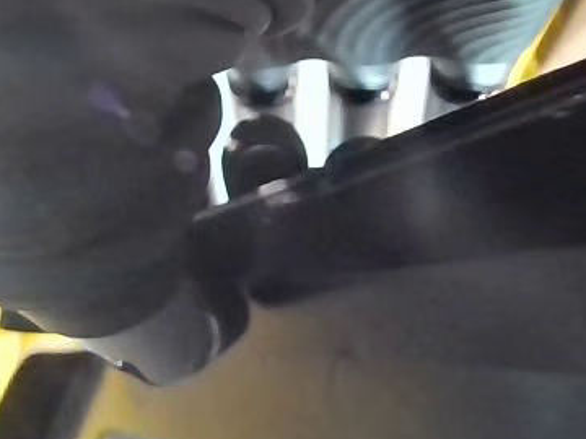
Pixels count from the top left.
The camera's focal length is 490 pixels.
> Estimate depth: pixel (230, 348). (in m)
Roughly 0.119 m from the viewpoint.
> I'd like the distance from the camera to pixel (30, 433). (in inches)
Somewhere near 7.9 in.
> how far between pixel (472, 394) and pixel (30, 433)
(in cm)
Estimated: 18.8 cm.
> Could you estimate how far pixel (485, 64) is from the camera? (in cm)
I'd estimate 9.5 cm.
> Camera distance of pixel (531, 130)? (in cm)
It's roughly 8.0 cm from the lens.
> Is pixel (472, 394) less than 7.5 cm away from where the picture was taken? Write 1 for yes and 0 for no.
0
